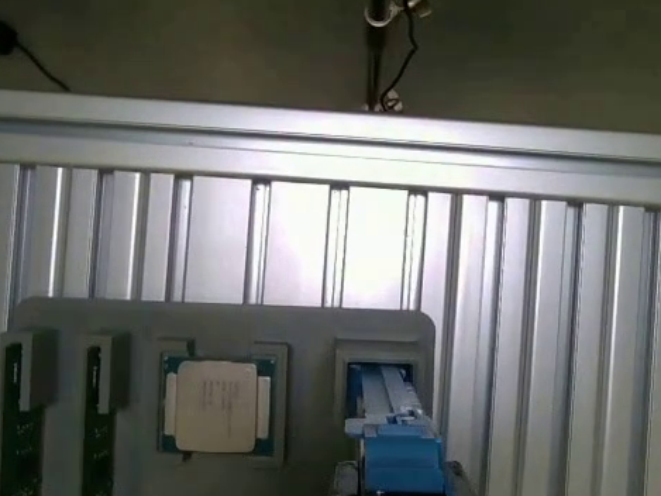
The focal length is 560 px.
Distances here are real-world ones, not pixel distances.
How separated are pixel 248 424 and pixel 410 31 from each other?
3.336 feet

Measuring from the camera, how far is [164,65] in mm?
1118

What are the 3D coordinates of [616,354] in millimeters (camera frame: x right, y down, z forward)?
(144, 54, 271)

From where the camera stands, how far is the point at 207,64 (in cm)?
111.7

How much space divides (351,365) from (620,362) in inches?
5.56

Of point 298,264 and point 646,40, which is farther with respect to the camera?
point 646,40

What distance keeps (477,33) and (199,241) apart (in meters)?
0.991

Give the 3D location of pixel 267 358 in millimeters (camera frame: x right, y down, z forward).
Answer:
(-29, 52, 260)

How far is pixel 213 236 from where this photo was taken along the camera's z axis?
0.921ft

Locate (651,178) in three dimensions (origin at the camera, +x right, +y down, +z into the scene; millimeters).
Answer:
(164, -36, 276)

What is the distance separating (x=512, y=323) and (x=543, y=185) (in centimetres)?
7.1

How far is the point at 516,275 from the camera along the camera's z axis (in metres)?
0.275

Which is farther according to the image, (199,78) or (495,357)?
(199,78)

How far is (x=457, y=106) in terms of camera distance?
3.572ft

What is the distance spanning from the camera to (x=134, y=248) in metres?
0.282

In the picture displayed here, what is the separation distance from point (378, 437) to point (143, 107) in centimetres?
22.5

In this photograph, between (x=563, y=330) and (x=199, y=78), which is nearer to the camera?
(x=563, y=330)

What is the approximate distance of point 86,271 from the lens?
0.281 metres

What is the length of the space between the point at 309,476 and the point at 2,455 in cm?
13.8

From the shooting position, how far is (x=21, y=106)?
0.936ft

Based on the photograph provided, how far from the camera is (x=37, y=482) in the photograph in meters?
0.266
